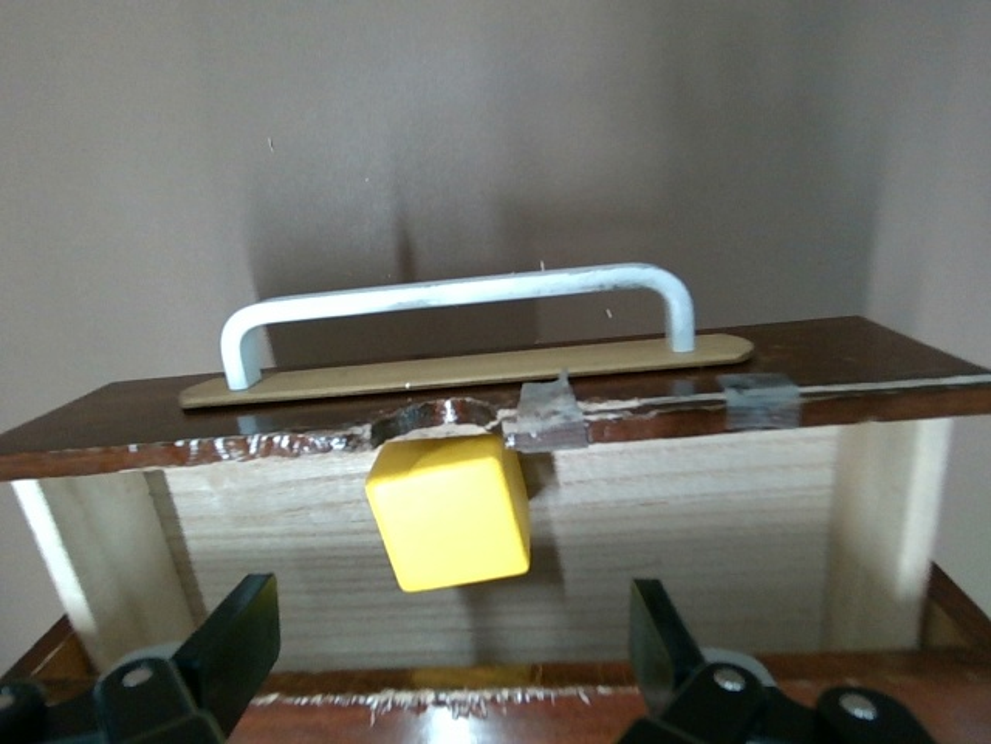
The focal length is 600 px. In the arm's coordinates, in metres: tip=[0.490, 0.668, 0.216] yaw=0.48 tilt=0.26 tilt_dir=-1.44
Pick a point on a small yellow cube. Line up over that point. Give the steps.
Small yellow cube: at (451, 509)
Going straight down, the gripper lands at: (478, 500)
Offset right in the image: about -0.010 m
Offset up in the image: about -0.004 m
Image right, in the arm's axes = (cos(yaw), sin(yaw)) = (cos(0.48), sin(0.48)) = (0.887, 0.462)
Image up, in the arm's axes = (-sin(yaw), cos(yaw)) = (-0.462, 0.887)
Move = offset right * image right + offset up * image up = -0.010 * (0.887, 0.462) + (-0.004) * (-0.462, 0.887) = (-0.007, -0.008) m
Goal = tip + move = (0.490, 0.668) + (-0.007, -0.008) = (0.483, 0.660) m
Length of the move = sqrt((-0.007)^2 + (-0.008)^2) = 0.011 m
Already lined up (within 0.02 m)? 0.011 < 0.02, so yes
